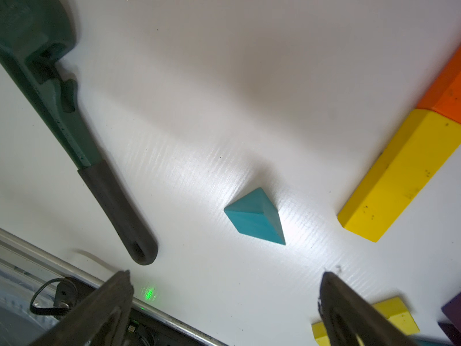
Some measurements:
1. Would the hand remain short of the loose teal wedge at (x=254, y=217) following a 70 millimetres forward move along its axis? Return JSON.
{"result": false}
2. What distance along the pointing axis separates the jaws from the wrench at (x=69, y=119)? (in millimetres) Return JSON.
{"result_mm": 91}
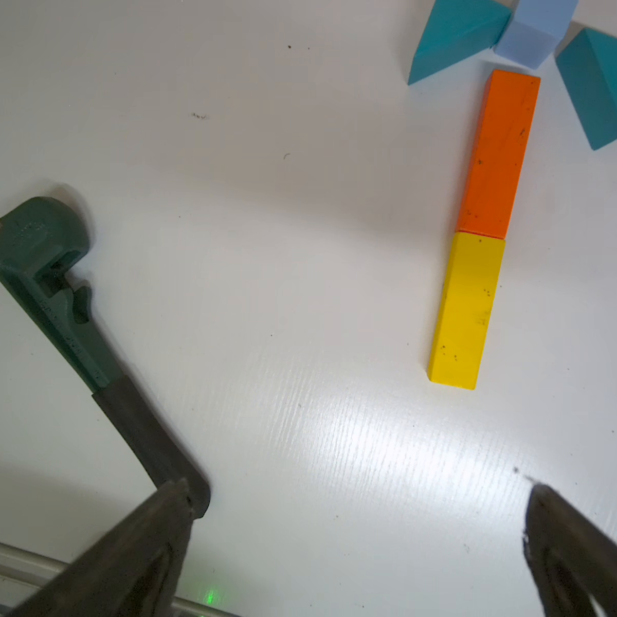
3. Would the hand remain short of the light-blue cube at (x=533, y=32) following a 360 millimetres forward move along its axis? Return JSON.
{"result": false}
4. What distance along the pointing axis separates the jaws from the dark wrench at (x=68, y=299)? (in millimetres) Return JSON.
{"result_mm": 135}
